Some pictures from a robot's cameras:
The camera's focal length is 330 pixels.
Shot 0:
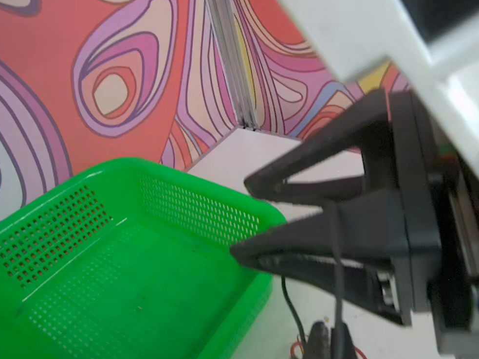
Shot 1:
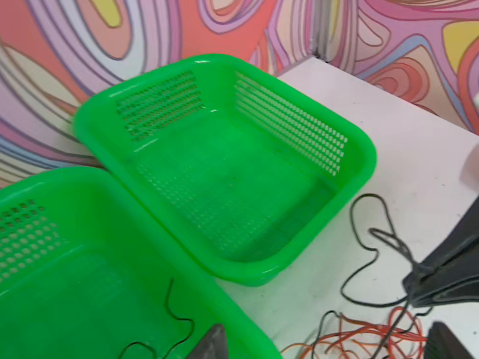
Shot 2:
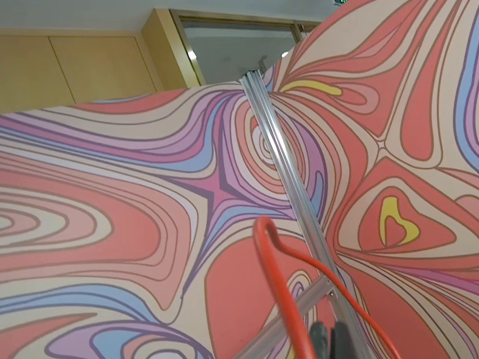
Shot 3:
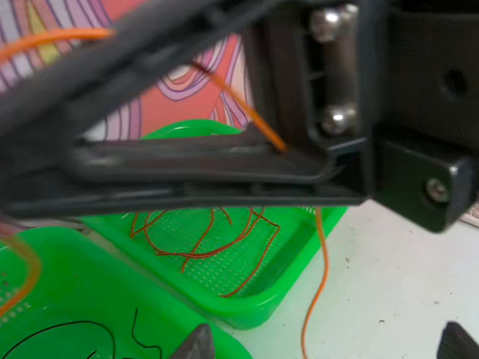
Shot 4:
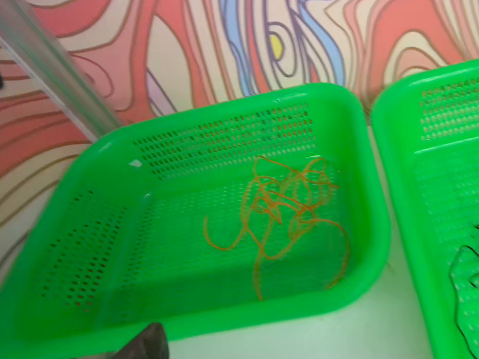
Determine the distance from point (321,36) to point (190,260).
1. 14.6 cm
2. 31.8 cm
2
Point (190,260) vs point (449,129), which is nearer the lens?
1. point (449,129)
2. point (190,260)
1
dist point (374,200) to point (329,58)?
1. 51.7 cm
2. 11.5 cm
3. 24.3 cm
3
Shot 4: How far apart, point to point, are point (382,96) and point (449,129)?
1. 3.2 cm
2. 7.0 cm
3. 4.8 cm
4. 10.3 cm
4
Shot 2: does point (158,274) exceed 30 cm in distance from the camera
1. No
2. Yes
2
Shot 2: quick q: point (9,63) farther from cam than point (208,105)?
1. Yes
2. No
1
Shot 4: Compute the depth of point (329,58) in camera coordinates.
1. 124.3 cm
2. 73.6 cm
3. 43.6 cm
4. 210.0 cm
3
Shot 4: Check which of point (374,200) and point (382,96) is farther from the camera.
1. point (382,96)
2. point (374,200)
1
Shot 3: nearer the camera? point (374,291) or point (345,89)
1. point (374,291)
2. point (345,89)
2
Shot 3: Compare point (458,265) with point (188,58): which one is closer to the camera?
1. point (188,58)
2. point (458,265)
1
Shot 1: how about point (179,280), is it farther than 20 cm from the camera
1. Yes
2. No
1
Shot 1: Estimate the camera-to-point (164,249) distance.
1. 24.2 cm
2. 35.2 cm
2
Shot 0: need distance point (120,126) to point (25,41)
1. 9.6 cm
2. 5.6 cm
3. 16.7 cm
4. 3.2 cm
3
